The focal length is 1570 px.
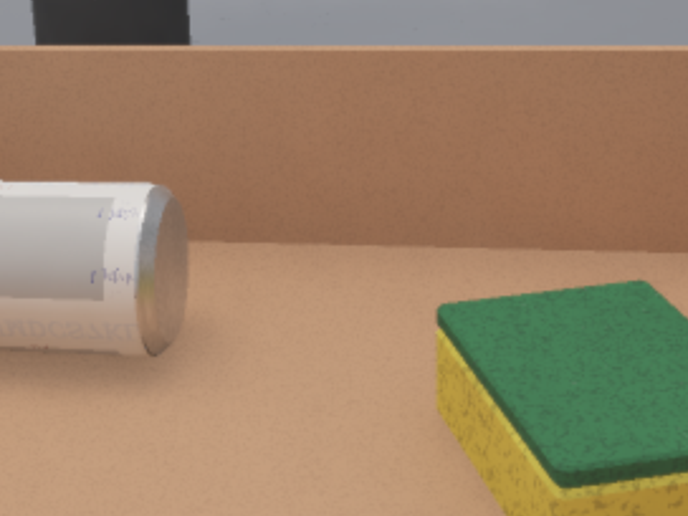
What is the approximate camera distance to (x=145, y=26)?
0.635 metres

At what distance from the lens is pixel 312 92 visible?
0.551m

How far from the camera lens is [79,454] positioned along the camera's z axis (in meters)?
0.430

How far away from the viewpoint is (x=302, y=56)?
54.7 centimetres

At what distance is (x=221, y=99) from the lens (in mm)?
557

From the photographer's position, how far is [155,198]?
47.0 centimetres

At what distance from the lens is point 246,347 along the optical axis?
49.2 centimetres

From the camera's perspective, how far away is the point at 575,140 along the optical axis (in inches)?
21.49
